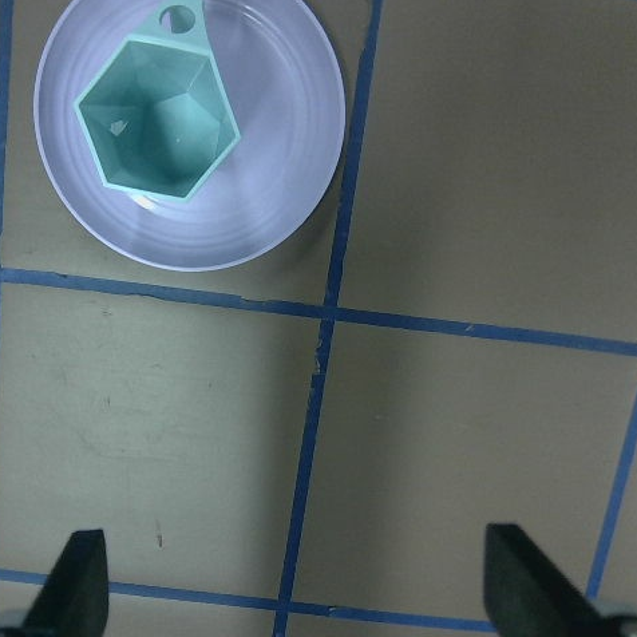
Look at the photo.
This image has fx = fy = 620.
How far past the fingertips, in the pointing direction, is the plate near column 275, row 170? 28 cm
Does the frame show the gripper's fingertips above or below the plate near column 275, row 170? below
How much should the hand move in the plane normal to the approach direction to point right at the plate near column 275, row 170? right 1 cm, up 13 cm
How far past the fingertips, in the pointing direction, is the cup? 28 cm
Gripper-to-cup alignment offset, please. left 7 cm, up 16 cm
